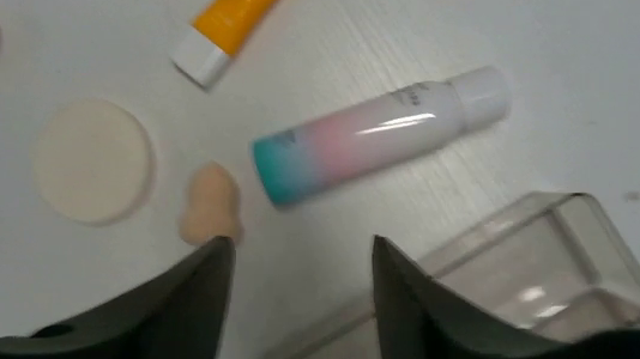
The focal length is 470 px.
After a left-right mirror of this image, would the round beige puff at pixel (x=94, y=158) sit in the right or left half?

Right.

Sweeping your eyes across the image from left to right, which do you reach first, the round beige puff at pixel (x=94, y=158) or the bottle at pixel (x=408, y=122)?

The round beige puff.

